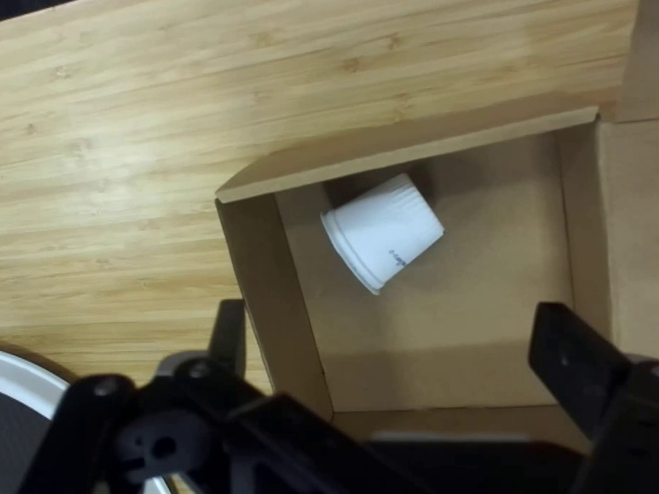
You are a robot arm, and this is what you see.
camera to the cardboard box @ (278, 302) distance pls 28.4cm.
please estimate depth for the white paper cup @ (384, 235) 24.6cm.
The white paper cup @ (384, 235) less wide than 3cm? Nope.
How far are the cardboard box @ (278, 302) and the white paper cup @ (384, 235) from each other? 7.2cm.
